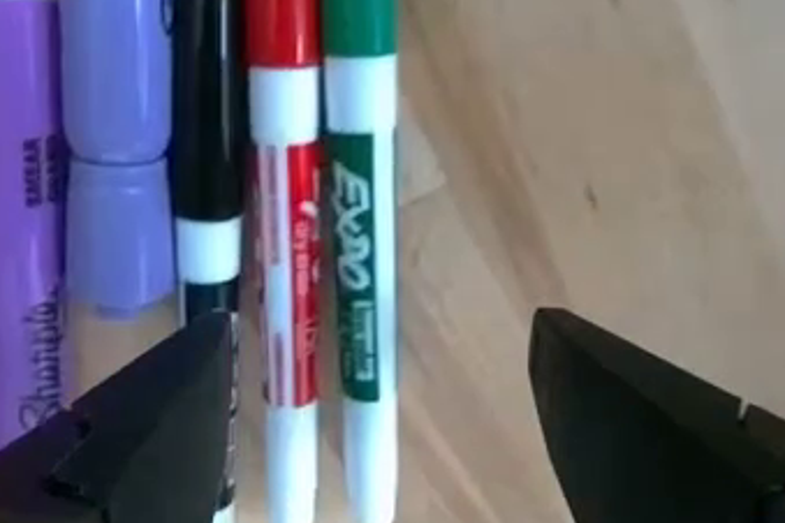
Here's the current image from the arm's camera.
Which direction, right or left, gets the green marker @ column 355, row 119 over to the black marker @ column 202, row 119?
left
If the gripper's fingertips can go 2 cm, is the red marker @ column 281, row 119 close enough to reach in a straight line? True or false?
false
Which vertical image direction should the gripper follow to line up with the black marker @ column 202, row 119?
up
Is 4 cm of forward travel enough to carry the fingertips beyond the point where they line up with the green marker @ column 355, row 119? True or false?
true
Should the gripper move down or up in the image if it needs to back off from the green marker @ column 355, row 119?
down
